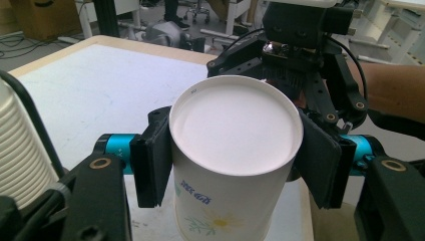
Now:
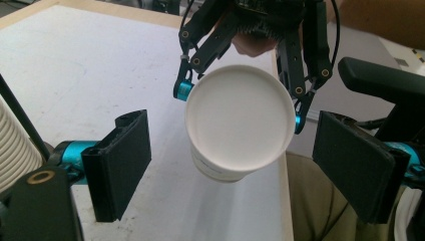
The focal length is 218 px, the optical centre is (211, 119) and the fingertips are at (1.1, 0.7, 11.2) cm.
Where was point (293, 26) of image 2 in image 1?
[313, 68]
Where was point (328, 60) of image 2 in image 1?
[359, 94]
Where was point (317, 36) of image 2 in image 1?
[342, 76]
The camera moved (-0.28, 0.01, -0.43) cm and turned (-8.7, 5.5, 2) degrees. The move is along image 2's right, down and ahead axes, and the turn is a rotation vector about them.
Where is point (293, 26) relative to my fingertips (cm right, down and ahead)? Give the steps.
Same point in image 1: (313, 68)
Lens distortion: small
Corrected for the turn = (313, 68) rotated by (8.7, -5.5, -2) degrees = (290, 31)
Shift in y = 31 − 26 = 5 px, too small to triangulate
Depth by eye ≈ 15.5 cm
Right of the camera = (x − centre x) × depth ÷ focal length = (293 − 211) × 15.5 ÷ 218 = 5.8 cm
Down from the camera = (y − centre y) × depth ÷ focal length = (26 − 119) × 15.5 ÷ 218 = -6.6 cm
Offset = (right, down, depth) − fingertips = (5.8, -6.6, 15.5) − (1.1, 0.7, 11.2) = (4.7, -7.3, 4.3) cm
Between the fingers? no
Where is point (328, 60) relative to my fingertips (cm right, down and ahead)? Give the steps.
Same point in image 1: (359, 94)
Lens distortion: small
Corrected for the turn = (359, 94) rotated by (8.7, -5.5, -2) degrees = (333, 57)
Shift in x = 333 − 328 = 5 px, too small to triangulate
Depth by eye ≈ 15.6 cm
Right of the camera = (x − centre x) × depth ÷ focal length = (328 − 211) × 15.6 ÷ 218 = 8.4 cm
Down from the camera = (y − centre y) × depth ÷ focal length = (60 − 119) × 15.6 ÷ 218 = -4.2 cm
Offset = (right, down, depth) − fingertips = (8.4, -4.2, 15.6) − (1.1, 0.7, 11.2) = (7.3, -4.9, 4.4) cm
Between the fingers? no
